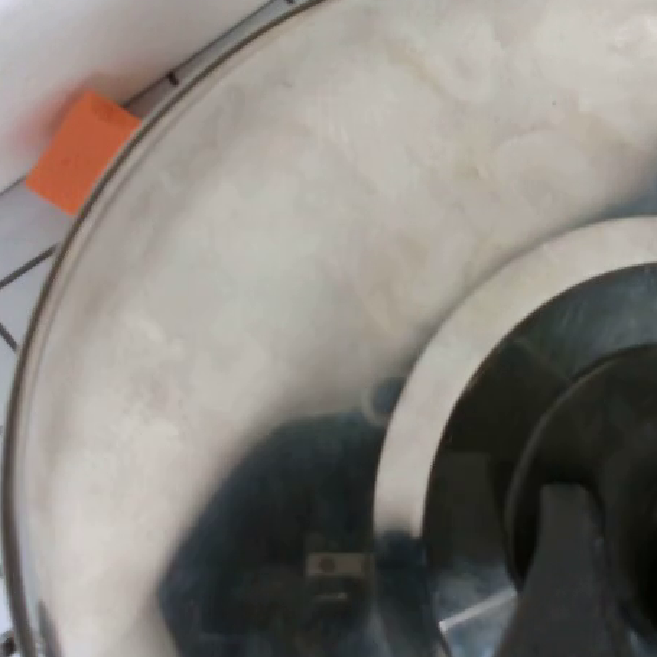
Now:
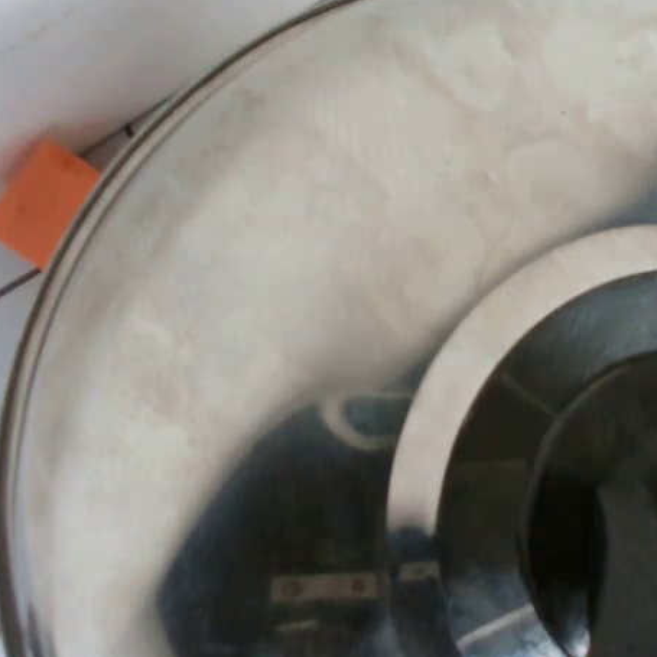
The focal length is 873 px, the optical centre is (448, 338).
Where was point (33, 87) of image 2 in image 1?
[70, 33]
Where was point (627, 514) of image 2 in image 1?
on the gripper
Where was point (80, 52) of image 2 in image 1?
out of view
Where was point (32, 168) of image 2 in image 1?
[73, 120]
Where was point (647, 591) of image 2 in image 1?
on the gripper
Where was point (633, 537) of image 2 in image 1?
on the gripper
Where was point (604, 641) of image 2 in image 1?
on the gripper
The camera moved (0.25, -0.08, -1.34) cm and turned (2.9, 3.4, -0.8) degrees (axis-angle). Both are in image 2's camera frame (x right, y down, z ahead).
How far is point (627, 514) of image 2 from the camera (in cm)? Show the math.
Match in image 1: it moves with the camera, so can't triangulate
Estimated depth: about 10.1 cm
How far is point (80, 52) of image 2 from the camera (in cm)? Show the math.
Match in image 1: out of view, so can't triangulate
Estimated depth: about 24.5 cm
